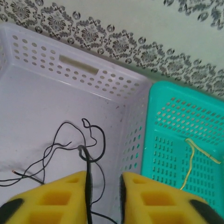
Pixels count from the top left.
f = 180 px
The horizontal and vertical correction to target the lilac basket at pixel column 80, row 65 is 1.7 inches to the left and 0.4 inches up.
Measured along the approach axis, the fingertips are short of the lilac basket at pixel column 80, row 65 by 9.5 inches.
